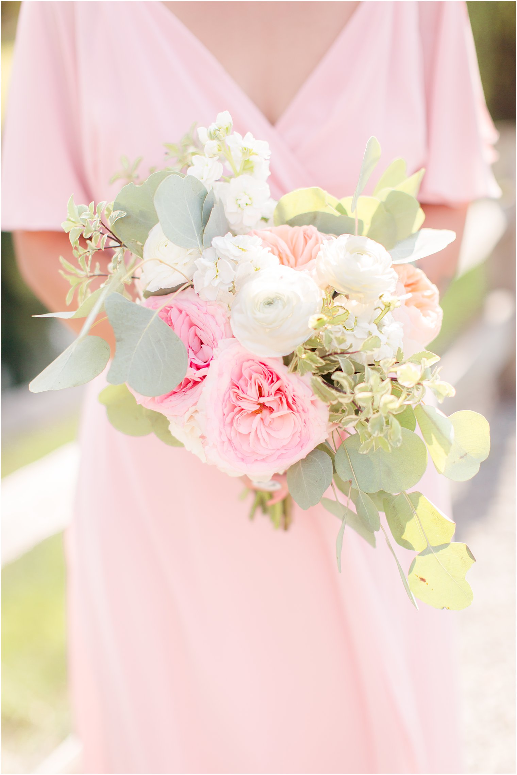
In three-dimensional space, how far apart are the bridesmaid bouquet seen at [278, 341] and the spot at [176, 119] in inches? Answer in JSON.
=> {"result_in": 16.6}
I'd like the distance from the camera to the bridesmaid bouquet. Give it in inches. Answer in JSON.
=> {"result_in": 22.7}
The spot at [111, 73] or the spot at [221, 308], farther from camera? Answer in JSON.
=> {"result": "spot at [111, 73]"}
In the actual world, the spot at [192, 310] is how far from the blush pink rose seen at [257, 414] in inches? Answer in JSON.
=> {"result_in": 3.6}
Are the camera and the blush pink rose seen at [257, 414] separated by more than 10 in? Answer in JSON.
=> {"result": true}
How much distance separates the camera from the spot at [176, 119] in inches? Answer in JSON.
=> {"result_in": 35.2}
Depth estimate for the spot at [192, 310], please. Give it in inches. Answer in JSON.
=> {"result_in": 24.1}
